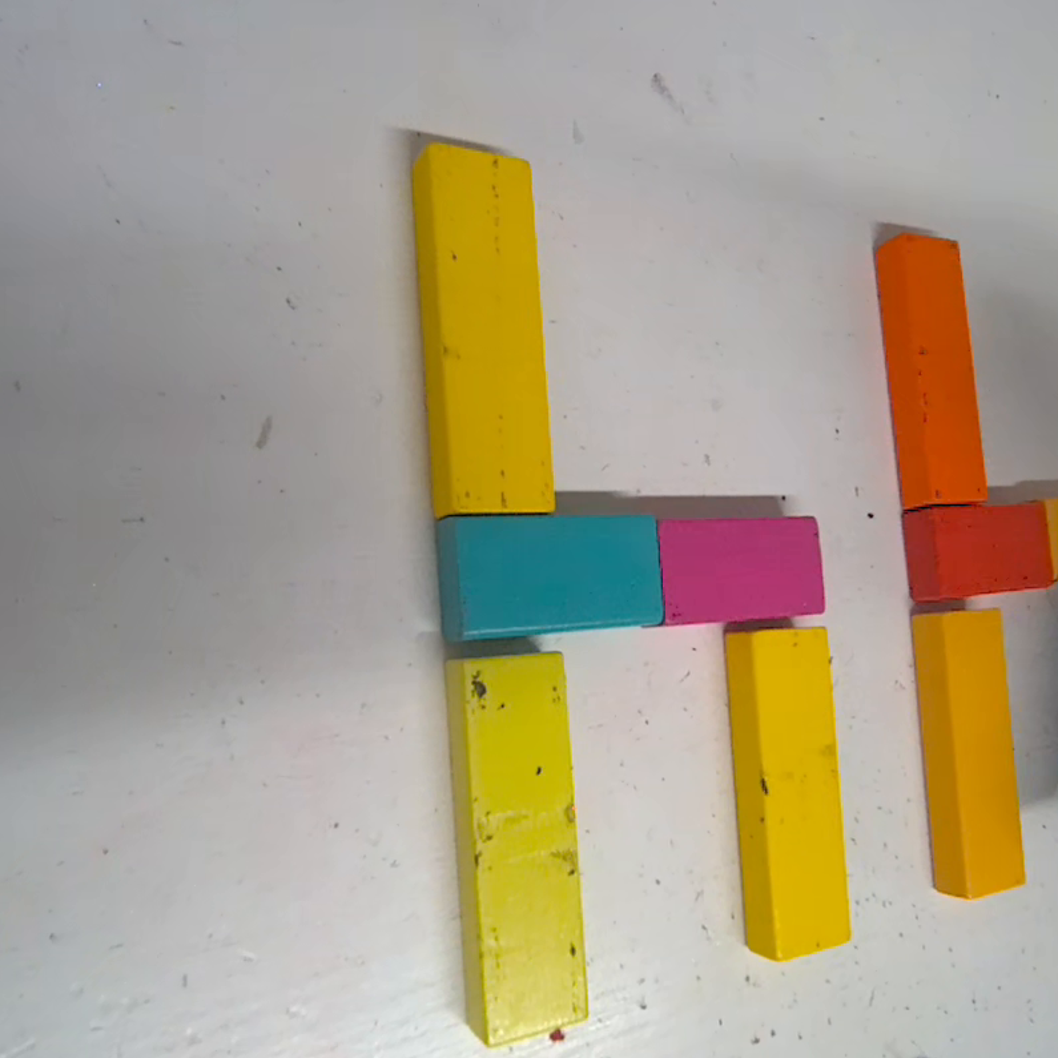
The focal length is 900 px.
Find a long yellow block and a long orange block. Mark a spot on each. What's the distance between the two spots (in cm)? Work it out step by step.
Long yellow block: pixel (779, 658), depth ≈ 26.4 cm
Long orange block: pixel (912, 264), depth ≈ 30.9 cm
Difference in the image plane ≈ 13.7 cm
Depth difference = 30.9 - 26.4 = 4.5 cm
Straight-line distance = √(difference in the image plane² + depth difference²) = √(13.7² + 4.5²) = 14.4 cm
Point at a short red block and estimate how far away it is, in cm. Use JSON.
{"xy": [974, 546], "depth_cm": 30.9}
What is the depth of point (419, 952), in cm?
22.2
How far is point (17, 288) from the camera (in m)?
0.193
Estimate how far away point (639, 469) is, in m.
0.263
